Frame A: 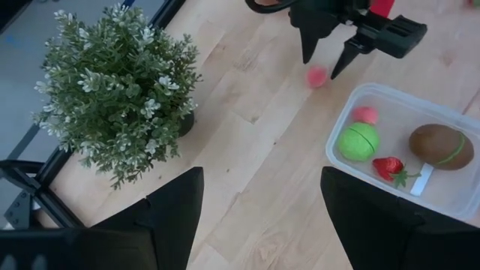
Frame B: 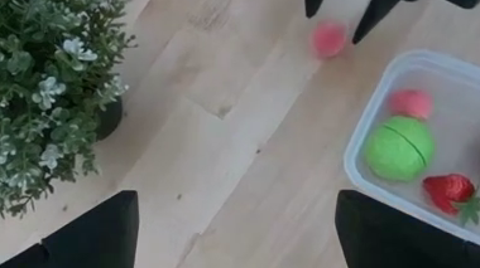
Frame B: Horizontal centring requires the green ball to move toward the left.
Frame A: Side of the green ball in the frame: right.
